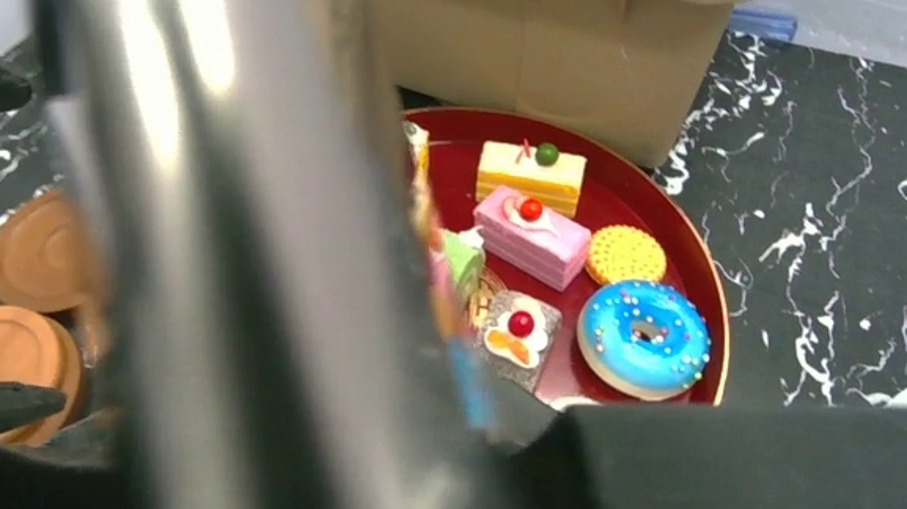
Q: In the picture, is moving to the blue doughnut from the centre a move towards or away from the right edge?
A: towards
Q: To shove the blue doughnut toward the middle of the image, which side of it do you press on, left or right?
A: right
